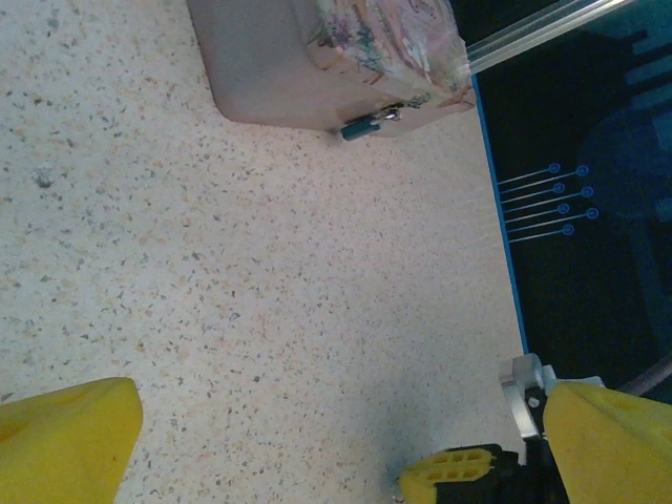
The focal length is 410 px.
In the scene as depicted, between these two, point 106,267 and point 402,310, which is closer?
point 106,267

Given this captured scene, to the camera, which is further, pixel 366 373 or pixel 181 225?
pixel 366 373

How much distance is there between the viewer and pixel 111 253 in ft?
0.57

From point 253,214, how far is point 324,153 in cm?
9.8

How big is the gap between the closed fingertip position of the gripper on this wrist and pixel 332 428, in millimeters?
187

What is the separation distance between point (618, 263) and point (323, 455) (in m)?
0.60

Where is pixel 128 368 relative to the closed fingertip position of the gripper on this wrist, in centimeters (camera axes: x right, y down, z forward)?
(-8.9, 1.5, 7.8)

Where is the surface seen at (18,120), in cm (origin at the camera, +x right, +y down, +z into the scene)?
(-12.4, -5.1, 15.8)

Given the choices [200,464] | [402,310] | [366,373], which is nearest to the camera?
[200,464]

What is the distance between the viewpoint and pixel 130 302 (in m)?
0.18

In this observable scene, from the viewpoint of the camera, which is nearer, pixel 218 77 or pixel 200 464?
pixel 200 464

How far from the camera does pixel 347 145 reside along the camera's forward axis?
0.35 meters

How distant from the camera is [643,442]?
0.06 meters

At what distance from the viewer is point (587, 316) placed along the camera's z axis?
0.65 meters

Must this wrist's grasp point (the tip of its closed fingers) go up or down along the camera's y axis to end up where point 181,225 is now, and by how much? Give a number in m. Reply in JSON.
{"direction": "up", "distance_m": 0.047}

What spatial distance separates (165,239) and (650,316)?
0.69m

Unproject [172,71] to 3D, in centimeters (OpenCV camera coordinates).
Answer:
(-8.9, -9.7, 22.0)

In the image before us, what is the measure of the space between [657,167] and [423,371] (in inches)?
20.83

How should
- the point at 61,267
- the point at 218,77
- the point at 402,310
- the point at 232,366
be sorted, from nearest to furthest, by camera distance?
the point at 61,267 < the point at 232,366 < the point at 218,77 < the point at 402,310

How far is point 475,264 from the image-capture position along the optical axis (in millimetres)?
541

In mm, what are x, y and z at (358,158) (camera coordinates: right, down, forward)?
(20, -82, 357)

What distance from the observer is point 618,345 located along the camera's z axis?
2.027ft

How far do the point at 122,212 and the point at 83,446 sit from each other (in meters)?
0.13

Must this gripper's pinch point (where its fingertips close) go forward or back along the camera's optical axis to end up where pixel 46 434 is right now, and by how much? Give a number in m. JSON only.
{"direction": "back", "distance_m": 0.027}

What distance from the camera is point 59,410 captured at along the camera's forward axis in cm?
7.4

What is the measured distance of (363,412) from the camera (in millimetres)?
291

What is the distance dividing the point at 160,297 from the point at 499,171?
71.1 centimetres
